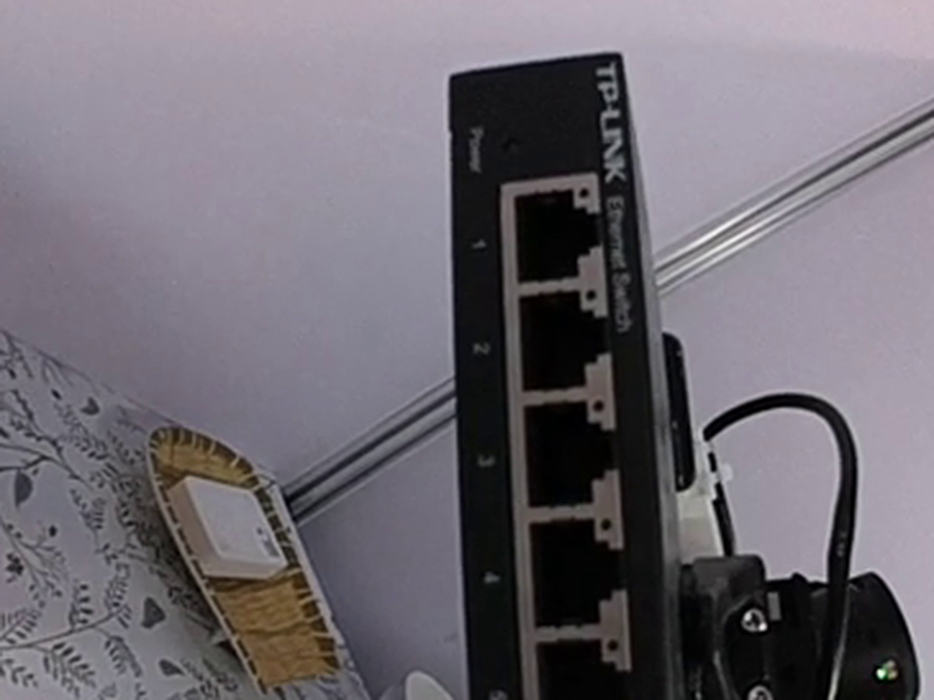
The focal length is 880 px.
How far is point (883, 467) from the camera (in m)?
0.774
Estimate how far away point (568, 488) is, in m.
0.108
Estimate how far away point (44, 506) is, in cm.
45.9
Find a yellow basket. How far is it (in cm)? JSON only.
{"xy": [275, 624], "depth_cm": 62.5}
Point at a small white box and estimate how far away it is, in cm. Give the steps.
Pixel: (224, 521)
Edges: (201, 478), (251, 577)
Size in the image = √((251 − 201)² + (577 − 478)²) = 111 px
Physical size ≈ 8.1 cm
Depth = focal length × physical size / size in the image = 880 × 8.1 / 111 = 64.2 cm
